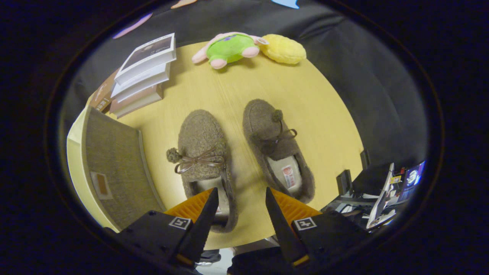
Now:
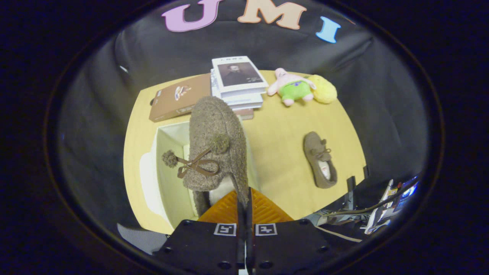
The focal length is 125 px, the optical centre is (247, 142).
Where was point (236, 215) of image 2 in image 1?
on the gripper
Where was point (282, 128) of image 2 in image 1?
[207, 103]
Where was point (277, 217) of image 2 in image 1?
on the gripper
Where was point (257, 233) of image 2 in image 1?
on the gripper
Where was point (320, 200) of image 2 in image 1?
hidden
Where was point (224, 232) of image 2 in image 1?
on the gripper
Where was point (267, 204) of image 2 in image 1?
on the gripper
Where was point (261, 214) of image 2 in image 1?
on the gripper
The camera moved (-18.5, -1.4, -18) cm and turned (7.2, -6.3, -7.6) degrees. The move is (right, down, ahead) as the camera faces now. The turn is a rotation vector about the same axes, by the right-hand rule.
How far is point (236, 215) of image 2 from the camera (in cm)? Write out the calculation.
Match in image 1: it moves with the camera, so can't triangulate
Depth by eye ≈ 8.5 cm
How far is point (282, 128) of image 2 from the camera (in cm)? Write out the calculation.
Match in image 1: (207, 103)
Lens distortion: too large to triangulate
Depth by eye ≈ 46.3 cm
